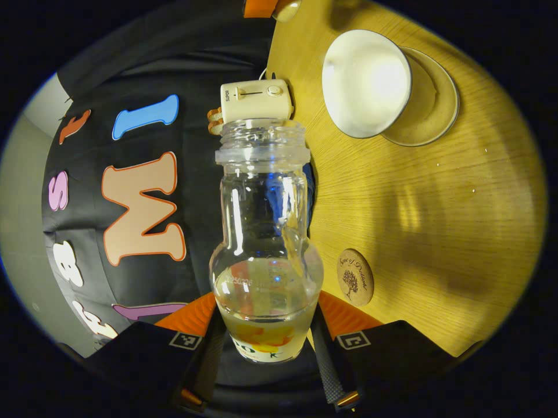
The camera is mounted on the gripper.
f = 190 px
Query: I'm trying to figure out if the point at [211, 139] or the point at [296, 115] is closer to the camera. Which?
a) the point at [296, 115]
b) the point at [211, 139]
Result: a
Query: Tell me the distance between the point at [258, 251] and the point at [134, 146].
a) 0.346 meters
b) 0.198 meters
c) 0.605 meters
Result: c
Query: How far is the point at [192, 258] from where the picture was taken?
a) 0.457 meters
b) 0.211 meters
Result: a
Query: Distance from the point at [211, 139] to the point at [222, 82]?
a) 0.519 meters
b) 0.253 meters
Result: b
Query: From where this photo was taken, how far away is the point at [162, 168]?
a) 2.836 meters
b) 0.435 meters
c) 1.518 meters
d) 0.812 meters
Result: b
